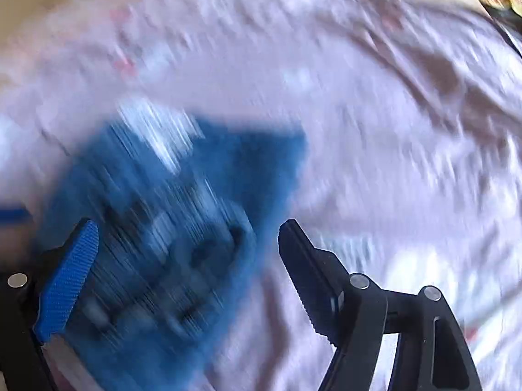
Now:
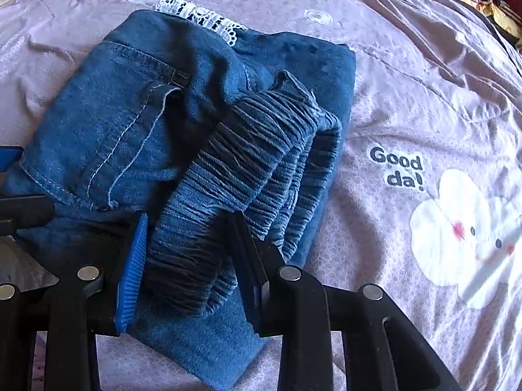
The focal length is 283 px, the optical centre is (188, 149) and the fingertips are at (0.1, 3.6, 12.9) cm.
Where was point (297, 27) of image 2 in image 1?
[270, 98]
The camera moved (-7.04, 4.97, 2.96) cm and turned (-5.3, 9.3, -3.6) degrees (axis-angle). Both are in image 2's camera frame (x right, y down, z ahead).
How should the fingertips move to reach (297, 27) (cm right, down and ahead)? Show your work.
Same point in image 1: (270, 98)
Lens distortion: too large to triangulate
Estimated depth: about 25.8 cm
Right of the camera: about 11.3 cm
Down from the camera: about -12.7 cm
From the fingertips = (right, down, depth) - fingertips = (11.3, -12.7, 25.8) - (0.1, 3.6, 12.9) = (11.2, -16.3, 12.9) cm
Between the fingers? no
